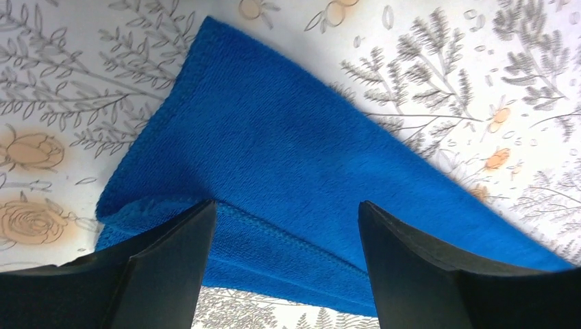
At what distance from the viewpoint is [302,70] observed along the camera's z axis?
13.5cm

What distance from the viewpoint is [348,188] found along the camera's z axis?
0.182m

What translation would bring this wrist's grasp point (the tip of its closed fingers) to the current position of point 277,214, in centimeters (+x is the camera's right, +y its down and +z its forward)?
(-0.6, 0.8, 2.5)

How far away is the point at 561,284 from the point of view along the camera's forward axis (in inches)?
1.66

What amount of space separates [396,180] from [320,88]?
0.085m

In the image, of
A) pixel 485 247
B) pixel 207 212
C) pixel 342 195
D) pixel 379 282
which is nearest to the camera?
pixel 379 282

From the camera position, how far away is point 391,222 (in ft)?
0.361

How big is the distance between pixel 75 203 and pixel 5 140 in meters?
0.037

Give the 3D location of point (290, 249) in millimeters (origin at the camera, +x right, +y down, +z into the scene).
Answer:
(-1, 54, 192)

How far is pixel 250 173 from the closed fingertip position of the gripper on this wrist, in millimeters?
26

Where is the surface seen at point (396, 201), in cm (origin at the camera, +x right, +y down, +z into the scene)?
(7.1, 2.3, 20.1)

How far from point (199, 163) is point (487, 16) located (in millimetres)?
164

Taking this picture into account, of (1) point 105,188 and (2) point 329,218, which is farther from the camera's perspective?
(2) point 329,218

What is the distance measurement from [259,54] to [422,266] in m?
0.100

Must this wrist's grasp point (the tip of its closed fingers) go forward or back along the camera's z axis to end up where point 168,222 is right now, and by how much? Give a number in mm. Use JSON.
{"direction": "back", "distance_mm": 39}

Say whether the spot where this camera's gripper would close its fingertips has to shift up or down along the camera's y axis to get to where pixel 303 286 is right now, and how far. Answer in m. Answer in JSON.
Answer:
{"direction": "down", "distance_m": 0.068}

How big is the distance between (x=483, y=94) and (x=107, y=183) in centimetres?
21.2

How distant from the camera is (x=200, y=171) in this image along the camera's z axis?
14.6cm

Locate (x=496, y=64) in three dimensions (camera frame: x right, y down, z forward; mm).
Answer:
(117, -59, 168)

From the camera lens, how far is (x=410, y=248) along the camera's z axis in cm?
8.7

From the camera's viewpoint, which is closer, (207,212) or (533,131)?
(207,212)

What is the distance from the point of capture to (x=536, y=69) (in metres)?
0.179

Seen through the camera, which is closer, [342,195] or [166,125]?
[166,125]

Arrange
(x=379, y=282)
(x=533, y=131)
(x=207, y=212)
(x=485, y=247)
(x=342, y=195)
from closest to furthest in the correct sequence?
(x=379, y=282)
(x=207, y=212)
(x=342, y=195)
(x=533, y=131)
(x=485, y=247)

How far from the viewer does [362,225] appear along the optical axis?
5.68 inches

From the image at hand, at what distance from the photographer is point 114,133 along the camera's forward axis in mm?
127

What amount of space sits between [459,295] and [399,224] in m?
0.047
